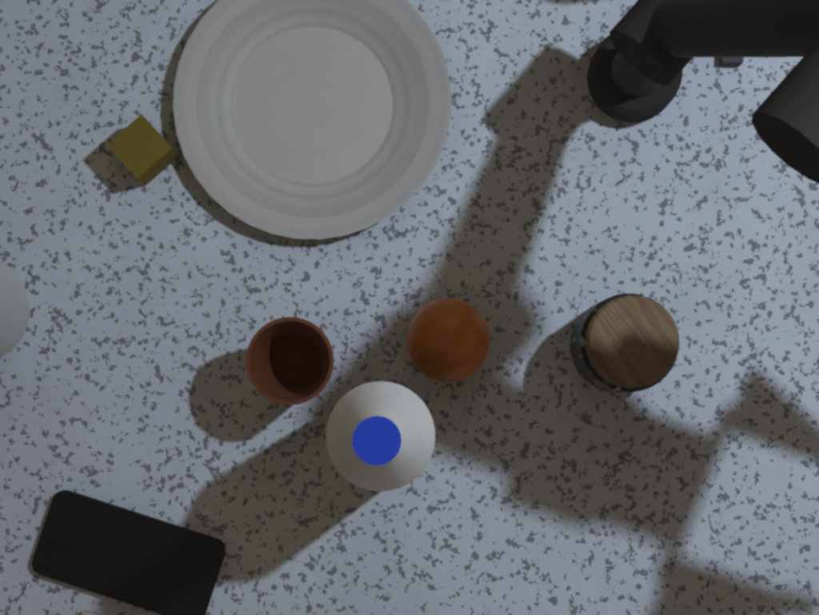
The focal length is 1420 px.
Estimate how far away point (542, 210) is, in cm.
118.4
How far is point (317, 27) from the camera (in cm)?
119.0
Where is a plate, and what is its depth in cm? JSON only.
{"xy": [312, 111], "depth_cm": 118.5}
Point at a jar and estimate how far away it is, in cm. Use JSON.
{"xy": [625, 343], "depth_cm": 108.0}
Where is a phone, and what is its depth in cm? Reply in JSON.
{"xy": [128, 556], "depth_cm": 115.7}
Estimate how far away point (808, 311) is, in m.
1.179
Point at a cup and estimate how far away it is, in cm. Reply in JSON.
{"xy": [289, 360], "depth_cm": 117.2}
